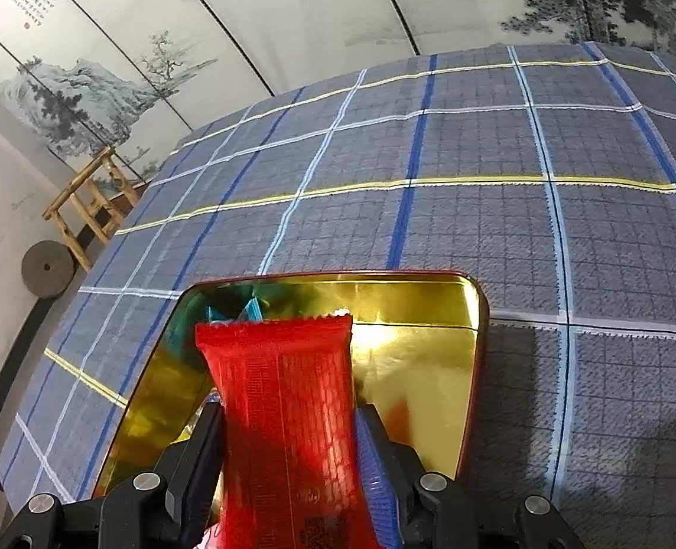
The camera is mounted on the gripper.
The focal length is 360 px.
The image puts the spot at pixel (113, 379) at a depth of 27 centimeters.
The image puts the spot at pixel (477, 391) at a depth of 11 centimeters.
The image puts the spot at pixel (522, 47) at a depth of 35 centimeters.
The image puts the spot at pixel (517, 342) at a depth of 16 centimeters.
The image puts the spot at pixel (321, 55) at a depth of 93 centimeters.
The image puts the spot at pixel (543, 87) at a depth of 28 centimeters.
